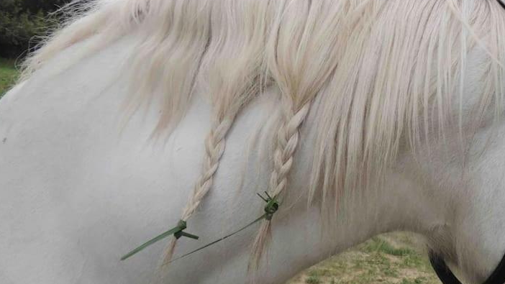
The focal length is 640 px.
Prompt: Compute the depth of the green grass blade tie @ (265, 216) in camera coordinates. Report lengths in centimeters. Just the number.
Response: 91.4

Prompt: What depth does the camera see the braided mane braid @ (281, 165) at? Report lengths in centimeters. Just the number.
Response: 89.8

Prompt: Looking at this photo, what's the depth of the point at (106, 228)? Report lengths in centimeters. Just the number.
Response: 95.9

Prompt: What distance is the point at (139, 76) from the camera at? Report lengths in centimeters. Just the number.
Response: 99.9

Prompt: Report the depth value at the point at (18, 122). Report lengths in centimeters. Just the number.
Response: 106.1

